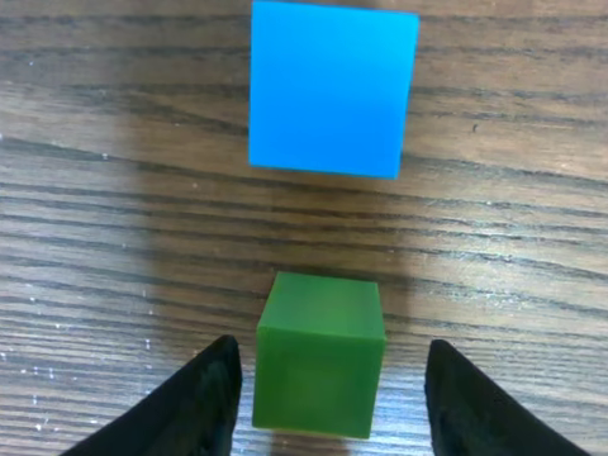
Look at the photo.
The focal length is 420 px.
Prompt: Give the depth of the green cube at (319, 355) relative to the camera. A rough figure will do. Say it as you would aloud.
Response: eight centimetres

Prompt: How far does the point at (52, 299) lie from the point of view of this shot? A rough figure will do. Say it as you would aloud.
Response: twelve centimetres

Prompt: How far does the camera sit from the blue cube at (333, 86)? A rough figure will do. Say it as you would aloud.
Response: seven centimetres

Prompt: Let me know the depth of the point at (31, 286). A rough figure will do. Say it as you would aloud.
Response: eleven centimetres

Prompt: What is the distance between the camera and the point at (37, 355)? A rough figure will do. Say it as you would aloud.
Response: twelve centimetres

